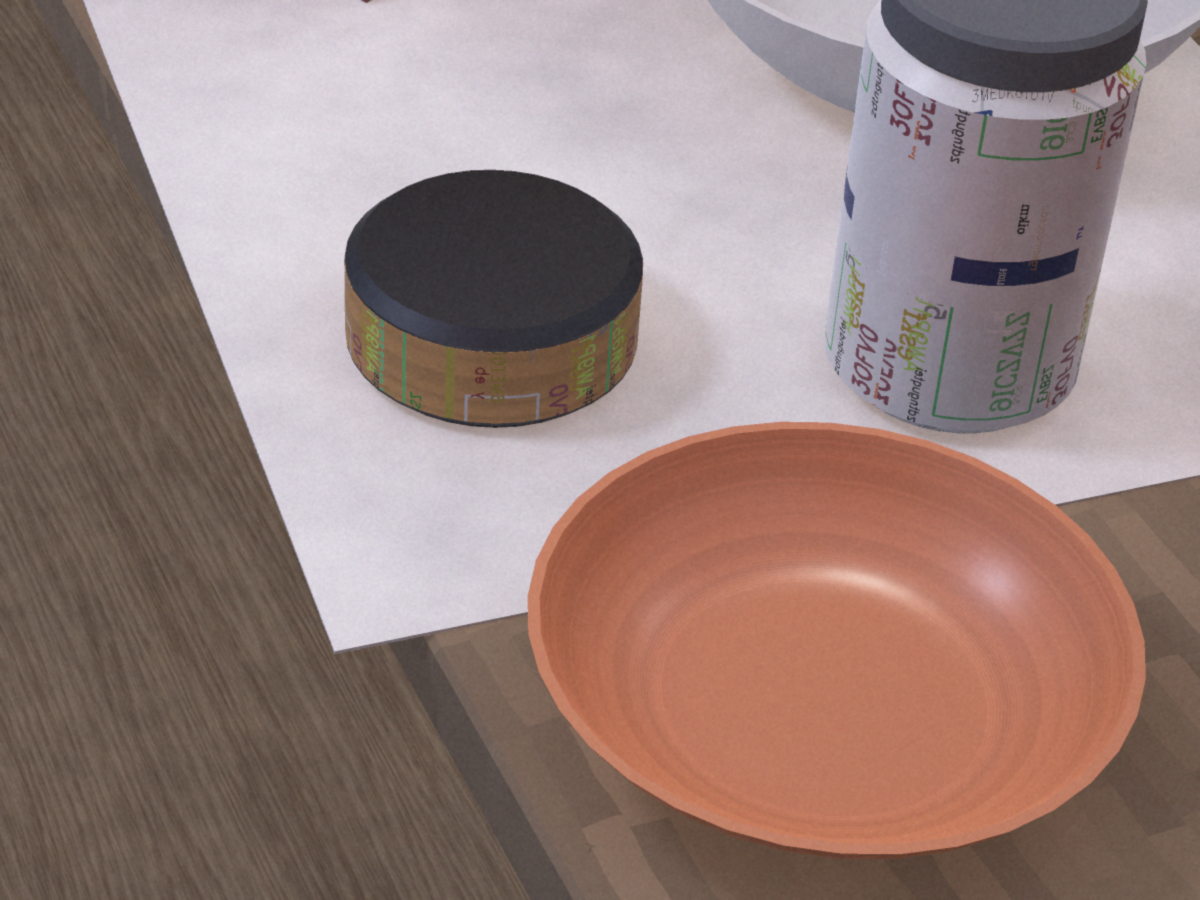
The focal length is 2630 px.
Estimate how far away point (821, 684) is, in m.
0.66
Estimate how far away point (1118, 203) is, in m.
0.84
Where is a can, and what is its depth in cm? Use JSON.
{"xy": [492, 298], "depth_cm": 72.6}
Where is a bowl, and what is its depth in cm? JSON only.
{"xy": [836, 639], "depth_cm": 67.4}
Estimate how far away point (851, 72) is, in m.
0.81
